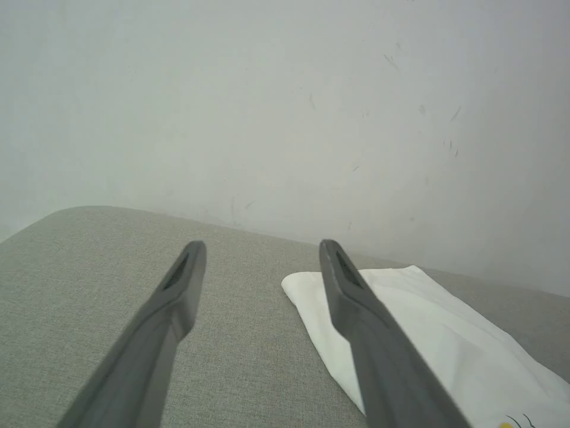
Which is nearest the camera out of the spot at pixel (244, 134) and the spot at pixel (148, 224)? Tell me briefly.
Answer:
Should be the spot at pixel (148, 224).
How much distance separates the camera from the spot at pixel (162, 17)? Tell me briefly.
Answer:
It's about 479 mm away.
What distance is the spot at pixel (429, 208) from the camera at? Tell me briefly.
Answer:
That's 637 mm.
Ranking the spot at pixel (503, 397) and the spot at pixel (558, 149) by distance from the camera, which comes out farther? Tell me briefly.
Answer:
That would be the spot at pixel (558, 149).
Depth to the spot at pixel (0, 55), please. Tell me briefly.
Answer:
That's 508 mm.
